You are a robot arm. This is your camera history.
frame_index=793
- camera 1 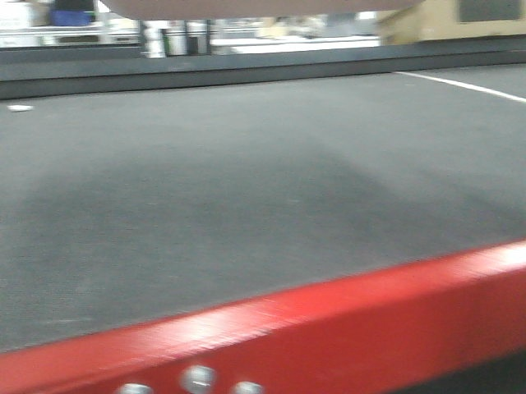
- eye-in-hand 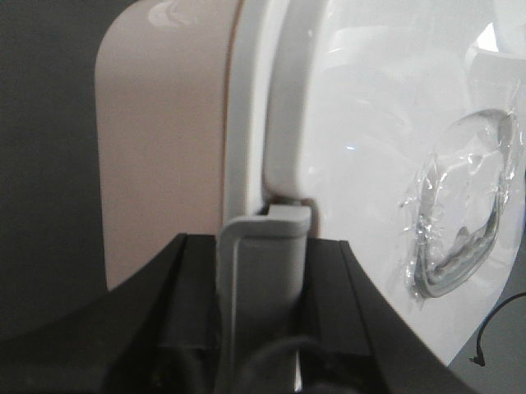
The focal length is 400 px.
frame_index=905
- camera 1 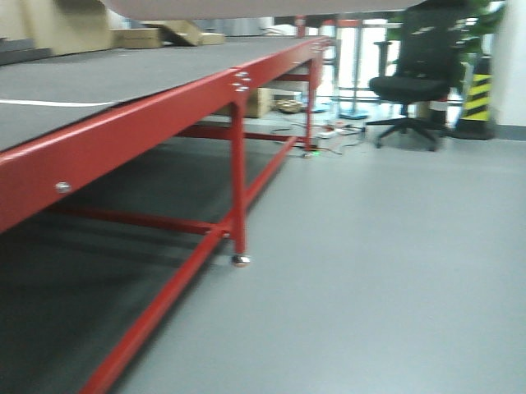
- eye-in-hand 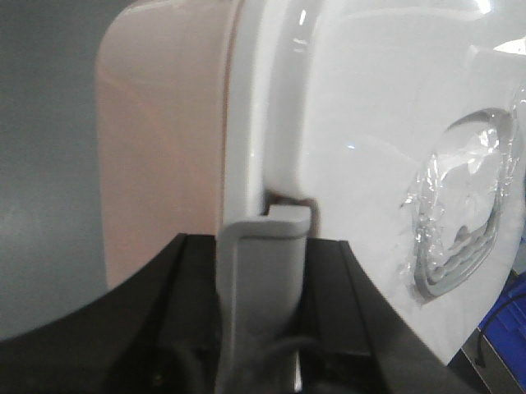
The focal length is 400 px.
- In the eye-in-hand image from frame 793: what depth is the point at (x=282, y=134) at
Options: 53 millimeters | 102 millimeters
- 102 millimeters
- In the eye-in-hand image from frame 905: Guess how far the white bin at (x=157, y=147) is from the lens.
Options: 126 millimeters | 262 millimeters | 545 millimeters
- 126 millimeters
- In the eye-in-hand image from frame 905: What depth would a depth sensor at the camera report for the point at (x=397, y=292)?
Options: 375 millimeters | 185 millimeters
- 185 millimeters
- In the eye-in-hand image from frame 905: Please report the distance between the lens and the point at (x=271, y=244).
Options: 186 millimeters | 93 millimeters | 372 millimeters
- 93 millimeters
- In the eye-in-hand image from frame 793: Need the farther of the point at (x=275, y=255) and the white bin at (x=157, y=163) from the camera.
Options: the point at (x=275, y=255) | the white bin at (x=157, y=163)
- the white bin at (x=157, y=163)
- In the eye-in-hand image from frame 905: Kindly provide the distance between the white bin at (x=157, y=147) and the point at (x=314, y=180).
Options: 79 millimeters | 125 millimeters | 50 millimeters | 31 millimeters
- 50 millimeters
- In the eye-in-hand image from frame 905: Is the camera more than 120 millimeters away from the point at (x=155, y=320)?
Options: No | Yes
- No
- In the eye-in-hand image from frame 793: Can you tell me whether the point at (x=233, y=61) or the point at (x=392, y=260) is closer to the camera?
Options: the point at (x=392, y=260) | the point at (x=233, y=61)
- the point at (x=233, y=61)
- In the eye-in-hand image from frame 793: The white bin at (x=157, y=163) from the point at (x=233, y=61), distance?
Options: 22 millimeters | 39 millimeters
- 39 millimeters
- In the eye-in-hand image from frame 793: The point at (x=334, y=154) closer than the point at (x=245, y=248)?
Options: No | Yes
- No
